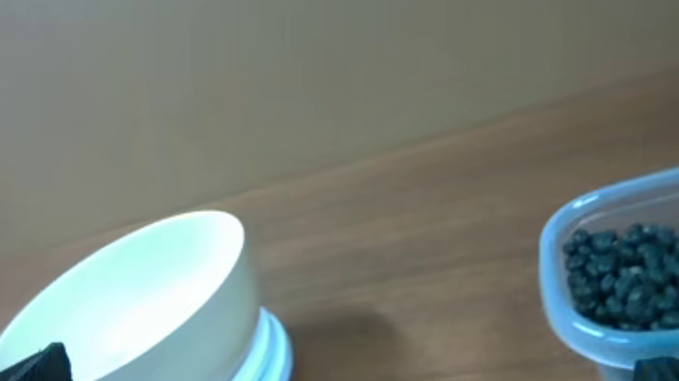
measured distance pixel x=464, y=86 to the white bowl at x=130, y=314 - 378 millimeters
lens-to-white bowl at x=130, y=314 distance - 434 millimeters
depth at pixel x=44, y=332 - 397 millimeters
